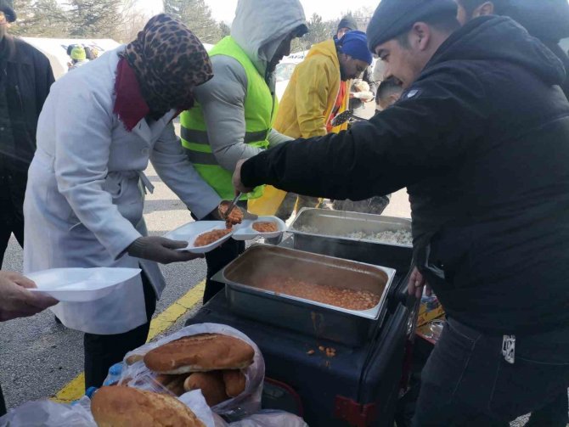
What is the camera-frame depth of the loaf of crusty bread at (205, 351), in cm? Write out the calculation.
Edges: (142, 359), (254, 350)
Physical size parallel to the image plane ~ 35.4 cm
Size in the image = sqrt((254 - 142)**2 + (359 - 350)**2) = 112 px
Focal length ~ 410 px
Distance = focal length * physical size / size in the image = 410 * 35.4 / 112 = 129.6 cm
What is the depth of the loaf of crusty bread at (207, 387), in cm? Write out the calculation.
Edges: (184, 389), (225, 389)
Physical size parallel to the image plane ~ 13.1 cm
Size in the image = 225 - 184 = 41 px
Distance = focal length * physical size / size in the image = 410 * 13.1 / 41 = 131.0 cm
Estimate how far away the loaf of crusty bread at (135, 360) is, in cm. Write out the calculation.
Edges: (125, 362), (143, 355)
Physical size parallel to the image plane ~ 6.7 cm
Size in the image = sqrt((143 - 125)**2 + (362 - 355)**2) = 19 px
Distance = focal length * physical size / size in the image = 410 * 6.7 / 19 = 144.6 cm
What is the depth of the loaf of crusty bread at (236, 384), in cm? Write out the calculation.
Edges: (234, 369), (234, 397)
Physical size parallel to the image plane ~ 8.9 cm
Size in the image = 397 - 369 = 28 px
Distance = focal length * physical size / size in the image = 410 * 8.9 / 28 = 130.3 cm
